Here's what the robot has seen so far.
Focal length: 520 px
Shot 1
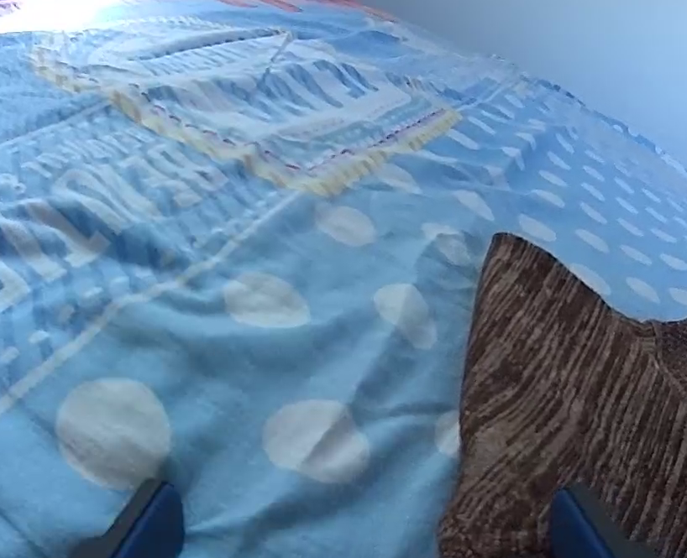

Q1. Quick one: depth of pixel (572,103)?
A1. That's 1037 mm.

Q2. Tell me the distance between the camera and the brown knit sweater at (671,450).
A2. It's about 161 mm away.

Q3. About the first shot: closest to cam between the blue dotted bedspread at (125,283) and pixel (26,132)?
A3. The blue dotted bedspread at (125,283) is closer.

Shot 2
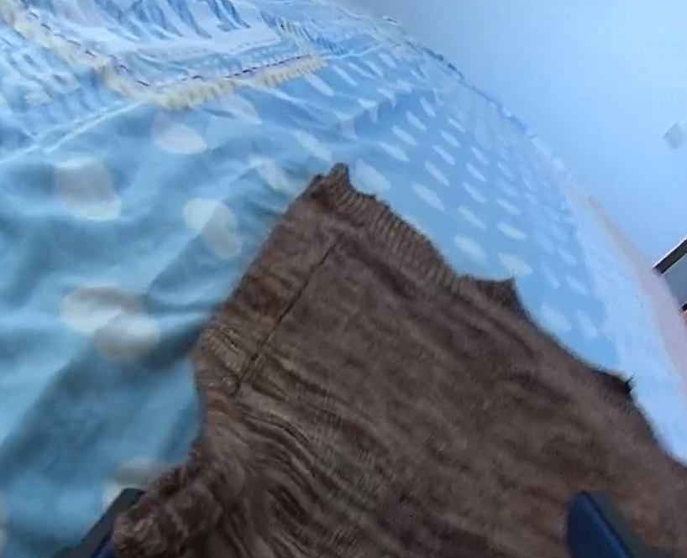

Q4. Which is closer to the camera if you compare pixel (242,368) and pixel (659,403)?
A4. Pixel (242,368) is closer.

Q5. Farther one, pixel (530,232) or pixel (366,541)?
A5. Farther: pixel (530,232)

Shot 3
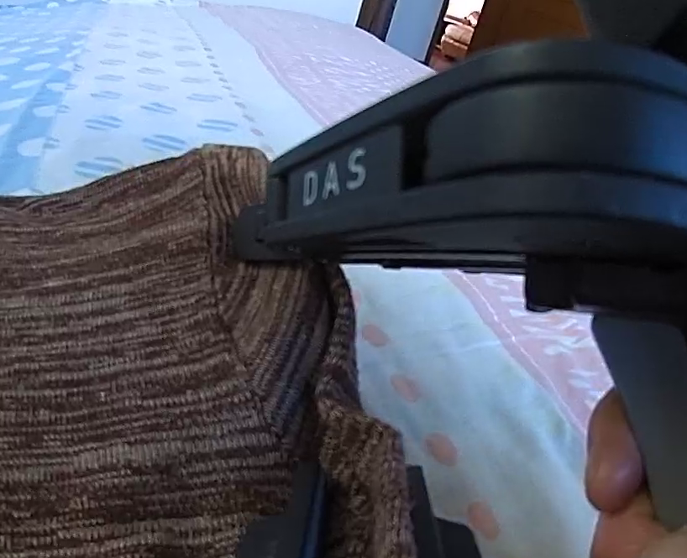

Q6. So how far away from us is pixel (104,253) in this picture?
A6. Around 201 mm.

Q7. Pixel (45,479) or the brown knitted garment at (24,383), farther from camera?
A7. The brown knitted garment at (24,383), by depth.

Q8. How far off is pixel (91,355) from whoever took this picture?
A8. Its depth is about 161 mm.

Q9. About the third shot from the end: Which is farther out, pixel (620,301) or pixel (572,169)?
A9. pixel (572,169)

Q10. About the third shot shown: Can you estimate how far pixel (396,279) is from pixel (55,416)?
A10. I get 196 mm.

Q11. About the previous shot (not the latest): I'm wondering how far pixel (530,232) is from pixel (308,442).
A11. 435 mm or so.

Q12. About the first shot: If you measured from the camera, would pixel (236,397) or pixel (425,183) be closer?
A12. Should be pixel (236,397).

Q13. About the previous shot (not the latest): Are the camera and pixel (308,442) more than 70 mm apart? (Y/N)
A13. Y.

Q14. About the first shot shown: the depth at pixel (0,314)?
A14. Approximately 126 mm.

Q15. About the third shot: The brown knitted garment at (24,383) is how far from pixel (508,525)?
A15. Roughly 181 mm in a straight line.

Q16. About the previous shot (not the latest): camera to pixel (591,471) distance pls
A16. It's 225 mm away.

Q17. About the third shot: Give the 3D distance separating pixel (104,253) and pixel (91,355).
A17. Just about 56 mm.

